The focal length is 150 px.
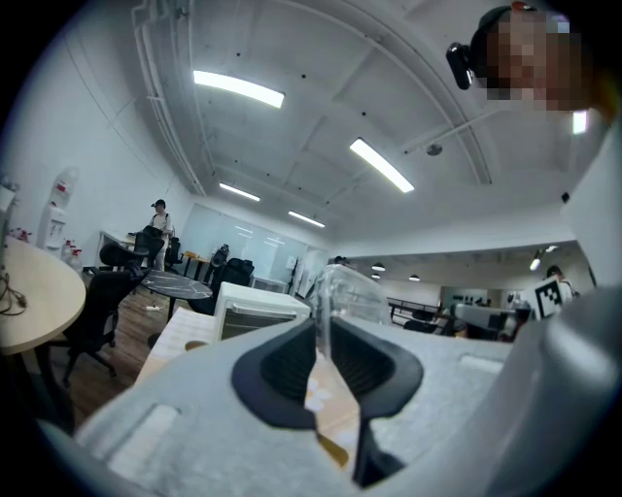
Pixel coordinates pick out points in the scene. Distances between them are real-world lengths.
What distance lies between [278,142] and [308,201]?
2137mm

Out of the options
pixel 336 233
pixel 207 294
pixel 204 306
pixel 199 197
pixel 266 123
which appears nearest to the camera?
pixel 207 294

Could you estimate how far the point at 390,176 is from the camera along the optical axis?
186.3 cm

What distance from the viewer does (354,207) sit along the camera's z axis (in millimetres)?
4694

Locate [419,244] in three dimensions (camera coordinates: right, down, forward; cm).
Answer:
(217.2, -1.5, 275.2)

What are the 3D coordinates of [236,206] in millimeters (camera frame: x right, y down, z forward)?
(-2664, -1287, 4438)

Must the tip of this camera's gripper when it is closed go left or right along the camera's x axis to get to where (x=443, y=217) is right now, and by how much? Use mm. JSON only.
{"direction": "right", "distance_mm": 2546}

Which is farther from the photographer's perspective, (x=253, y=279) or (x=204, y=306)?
(x=253, y=279)

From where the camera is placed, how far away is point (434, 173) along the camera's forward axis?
7.508ft

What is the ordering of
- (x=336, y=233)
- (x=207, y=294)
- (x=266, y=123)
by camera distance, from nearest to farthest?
(x=207, y=294), (x=266, y=123), (x=336, y=233)

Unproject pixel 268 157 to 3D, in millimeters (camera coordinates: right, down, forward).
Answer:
(-1214, -2202, 3284)

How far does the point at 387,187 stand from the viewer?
3.335 metres

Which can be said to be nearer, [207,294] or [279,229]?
[207,294]

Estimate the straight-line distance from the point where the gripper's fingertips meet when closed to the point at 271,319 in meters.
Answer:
0.599

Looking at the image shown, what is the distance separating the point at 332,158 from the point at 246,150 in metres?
2.192

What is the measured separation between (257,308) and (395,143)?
9.879 feet

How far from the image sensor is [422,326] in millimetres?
1514

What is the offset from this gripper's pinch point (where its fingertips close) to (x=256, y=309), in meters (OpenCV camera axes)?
(-0.251, 0.204, 0.424)

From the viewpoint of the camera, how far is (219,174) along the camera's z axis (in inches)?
157.51

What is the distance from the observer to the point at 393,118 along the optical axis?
1.670 m

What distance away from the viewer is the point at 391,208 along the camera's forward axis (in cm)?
382.8

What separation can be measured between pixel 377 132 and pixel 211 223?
4943 millimetres

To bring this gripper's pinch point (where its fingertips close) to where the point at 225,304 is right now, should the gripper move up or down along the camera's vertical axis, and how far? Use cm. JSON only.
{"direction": "down", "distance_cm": 17.5}

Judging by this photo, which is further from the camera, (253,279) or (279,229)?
(279,229)

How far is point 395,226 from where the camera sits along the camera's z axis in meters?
3.516

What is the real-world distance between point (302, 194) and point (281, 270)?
2613 millimetres

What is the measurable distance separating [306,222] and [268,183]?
201.9 cm
